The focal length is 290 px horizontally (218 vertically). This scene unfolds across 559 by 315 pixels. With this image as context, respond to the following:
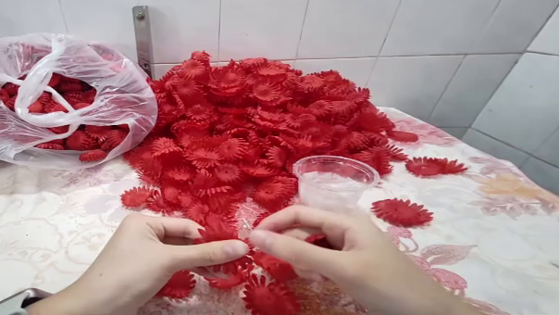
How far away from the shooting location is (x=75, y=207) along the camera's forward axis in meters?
0.28

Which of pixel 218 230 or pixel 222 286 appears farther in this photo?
pixel 222 286

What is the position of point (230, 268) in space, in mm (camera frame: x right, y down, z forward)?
(-33, 97, 201)

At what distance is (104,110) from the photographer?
0.31 metres

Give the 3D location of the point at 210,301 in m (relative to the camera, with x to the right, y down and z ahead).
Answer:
(-0.052, 0.147, 0.230)

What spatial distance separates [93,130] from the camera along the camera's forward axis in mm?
368

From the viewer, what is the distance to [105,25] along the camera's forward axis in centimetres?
46.1

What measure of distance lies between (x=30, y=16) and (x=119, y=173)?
46.3 centimetres

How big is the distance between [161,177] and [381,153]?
0.886 ft

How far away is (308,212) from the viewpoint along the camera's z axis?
0.23 meters

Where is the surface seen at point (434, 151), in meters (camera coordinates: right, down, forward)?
(0.197, -0.013, 0.525)

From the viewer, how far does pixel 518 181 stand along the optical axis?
47.5 centimetres

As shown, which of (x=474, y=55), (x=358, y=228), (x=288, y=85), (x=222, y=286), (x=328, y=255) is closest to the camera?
(x=328, y=255)

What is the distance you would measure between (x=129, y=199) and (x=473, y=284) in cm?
30.6

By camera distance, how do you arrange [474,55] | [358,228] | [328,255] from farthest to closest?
[474,55] → [358,228] → [328,255]

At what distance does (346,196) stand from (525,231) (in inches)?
7.09

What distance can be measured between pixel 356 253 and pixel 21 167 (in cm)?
41.6

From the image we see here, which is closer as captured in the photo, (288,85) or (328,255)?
(328,255)

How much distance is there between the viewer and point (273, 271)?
0.860 feet

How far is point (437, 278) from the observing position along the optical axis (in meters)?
0.30

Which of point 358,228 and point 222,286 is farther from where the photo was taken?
point 222,286

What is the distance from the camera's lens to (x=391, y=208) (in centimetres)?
36.5

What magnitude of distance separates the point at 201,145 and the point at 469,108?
646 millimetres
